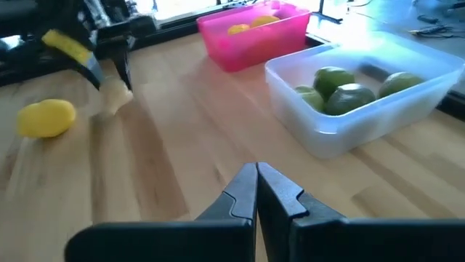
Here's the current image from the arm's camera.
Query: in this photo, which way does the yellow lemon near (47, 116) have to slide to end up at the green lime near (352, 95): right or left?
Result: Right
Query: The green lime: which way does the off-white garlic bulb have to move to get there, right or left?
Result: Right
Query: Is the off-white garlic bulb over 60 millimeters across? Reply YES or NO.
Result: NO
